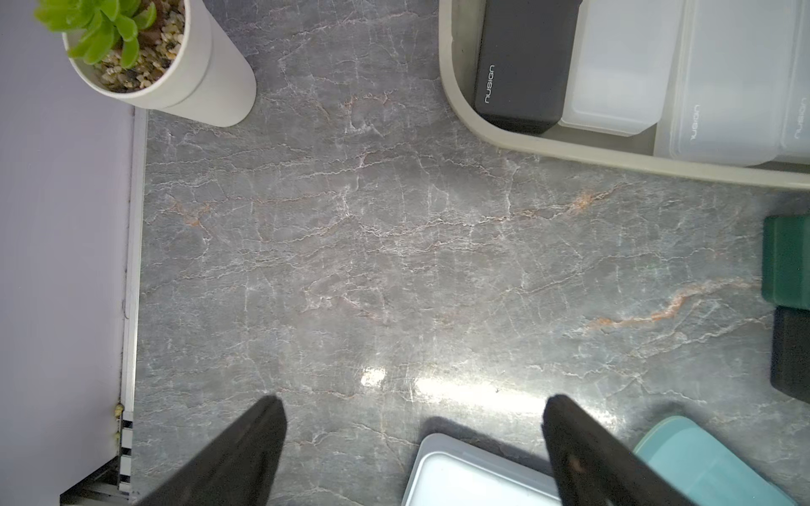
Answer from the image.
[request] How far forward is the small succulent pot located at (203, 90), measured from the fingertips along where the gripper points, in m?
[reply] 0.177 m or so.
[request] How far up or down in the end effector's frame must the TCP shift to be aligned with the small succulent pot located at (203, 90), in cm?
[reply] You'd move 9.2 cm up.
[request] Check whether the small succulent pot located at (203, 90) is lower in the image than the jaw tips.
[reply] No.
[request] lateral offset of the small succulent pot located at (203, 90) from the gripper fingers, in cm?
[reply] Should be 15.2 cm left.
